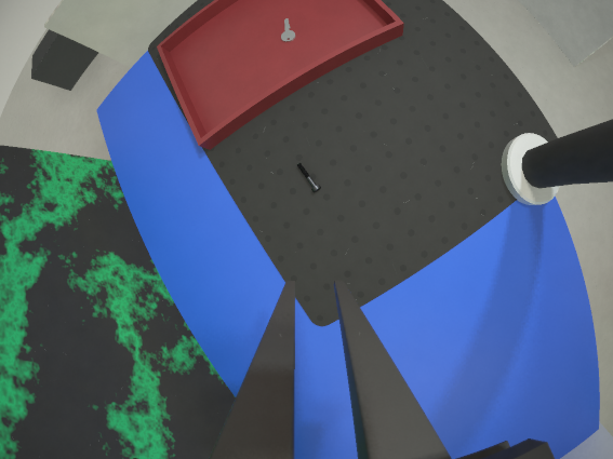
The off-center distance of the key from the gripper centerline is 2.2 centimetres to the left.
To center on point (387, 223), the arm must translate right.
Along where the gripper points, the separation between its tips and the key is 29.5 centimetres.
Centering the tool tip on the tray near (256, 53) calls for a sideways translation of 6.8 centimetres to the left.
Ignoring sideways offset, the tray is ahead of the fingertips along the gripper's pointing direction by 29.9 centimetres.
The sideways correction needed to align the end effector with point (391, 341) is 11.2 centimetres to the right.
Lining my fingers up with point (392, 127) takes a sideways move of 10.7 centimetres to the right.
